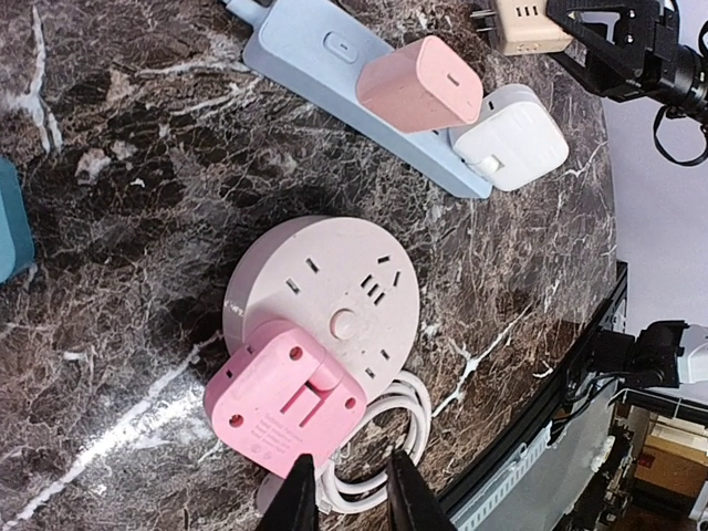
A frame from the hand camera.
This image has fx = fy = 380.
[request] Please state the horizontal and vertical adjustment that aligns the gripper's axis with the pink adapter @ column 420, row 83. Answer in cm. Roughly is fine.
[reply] Right 3cm and up 10cm.
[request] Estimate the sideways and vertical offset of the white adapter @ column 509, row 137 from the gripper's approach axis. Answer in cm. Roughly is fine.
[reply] Right 9cm and up 8cm.
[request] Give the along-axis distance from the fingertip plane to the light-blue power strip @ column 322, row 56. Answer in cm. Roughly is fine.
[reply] 12cm.
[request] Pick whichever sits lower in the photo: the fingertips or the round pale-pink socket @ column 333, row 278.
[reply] The fingertips.
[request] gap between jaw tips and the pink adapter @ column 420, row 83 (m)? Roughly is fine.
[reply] 0.14m.
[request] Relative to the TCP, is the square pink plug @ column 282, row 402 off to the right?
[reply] No.
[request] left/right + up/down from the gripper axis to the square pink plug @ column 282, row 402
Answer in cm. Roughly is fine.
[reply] Left 3cm and down 2cm.
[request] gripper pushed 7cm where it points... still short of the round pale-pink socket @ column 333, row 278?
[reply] Yes.
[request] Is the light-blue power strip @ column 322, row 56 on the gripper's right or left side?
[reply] Left.
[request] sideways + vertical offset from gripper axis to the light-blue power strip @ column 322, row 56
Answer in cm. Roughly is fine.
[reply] Left 1cm and up 11cm.
